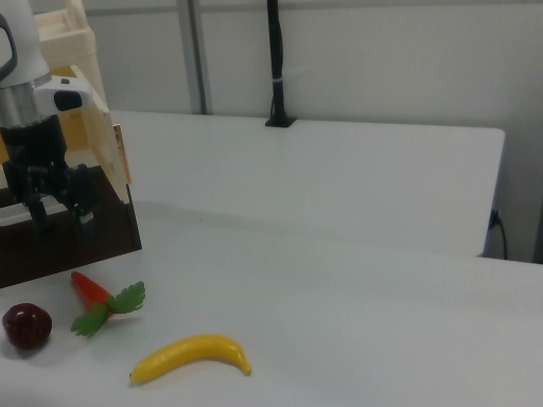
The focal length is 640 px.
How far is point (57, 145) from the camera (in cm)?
81.8
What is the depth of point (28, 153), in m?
0.803
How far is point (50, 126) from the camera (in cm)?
80.4
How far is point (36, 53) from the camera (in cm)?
77.0
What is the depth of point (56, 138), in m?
0.816
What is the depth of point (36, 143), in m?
0.799
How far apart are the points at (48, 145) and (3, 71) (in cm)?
11.6
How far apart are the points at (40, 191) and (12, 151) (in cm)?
7.4
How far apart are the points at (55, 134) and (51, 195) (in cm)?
8.6
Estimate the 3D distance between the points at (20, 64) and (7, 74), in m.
0.020
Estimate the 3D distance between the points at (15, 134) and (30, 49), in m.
0.104
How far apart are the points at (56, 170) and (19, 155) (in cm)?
4.9
